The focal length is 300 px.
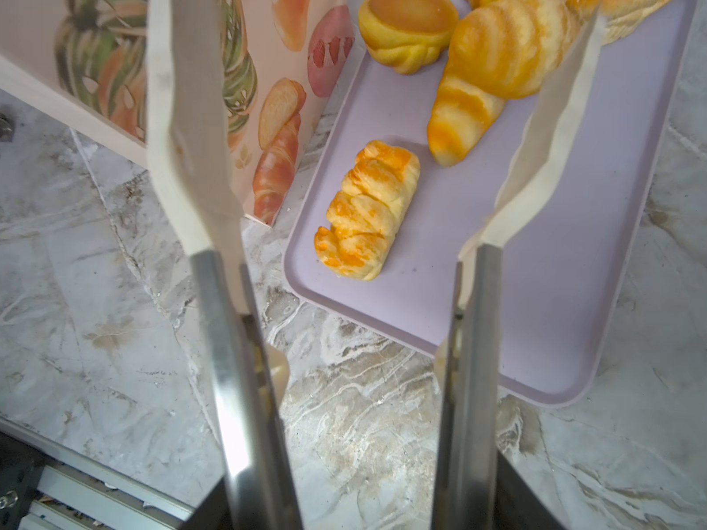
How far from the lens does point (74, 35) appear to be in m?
0.116

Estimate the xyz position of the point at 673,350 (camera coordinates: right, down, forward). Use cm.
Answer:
(24.7, 6.2, 21.5)

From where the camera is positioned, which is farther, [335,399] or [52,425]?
[52,425]

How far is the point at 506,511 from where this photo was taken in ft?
0.196

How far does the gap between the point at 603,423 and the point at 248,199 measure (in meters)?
0.324

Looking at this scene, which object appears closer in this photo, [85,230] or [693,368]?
[693,368]

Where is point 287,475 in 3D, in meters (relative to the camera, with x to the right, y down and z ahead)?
(-0.014, 0.041, 0.064)

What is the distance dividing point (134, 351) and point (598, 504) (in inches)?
16.50

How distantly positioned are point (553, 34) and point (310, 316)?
27.7cm

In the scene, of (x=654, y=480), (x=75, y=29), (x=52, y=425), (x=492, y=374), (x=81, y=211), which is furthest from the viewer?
(x=81, y=211)

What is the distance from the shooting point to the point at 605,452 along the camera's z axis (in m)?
0.215

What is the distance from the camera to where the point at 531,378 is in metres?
0.229

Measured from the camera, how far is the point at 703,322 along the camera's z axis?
0.213 metres

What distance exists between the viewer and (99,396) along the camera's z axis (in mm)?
309

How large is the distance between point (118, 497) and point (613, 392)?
44.1cm

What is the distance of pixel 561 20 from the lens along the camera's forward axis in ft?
0.652

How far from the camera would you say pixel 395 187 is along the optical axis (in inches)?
9.05

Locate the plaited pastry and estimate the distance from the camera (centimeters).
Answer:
[368,211], 23.0 centimeters
